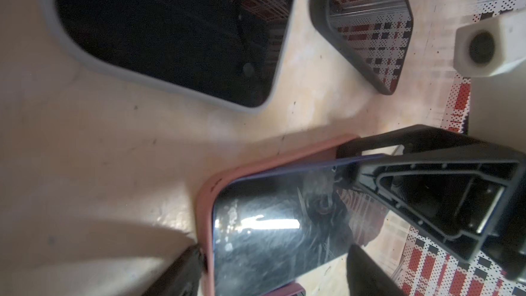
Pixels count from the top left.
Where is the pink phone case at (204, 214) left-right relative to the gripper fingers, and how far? Roughly 29 millimeters left.
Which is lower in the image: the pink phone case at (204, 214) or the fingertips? In the image, the fingertips appear lower than the pink phone case at (204, 214).
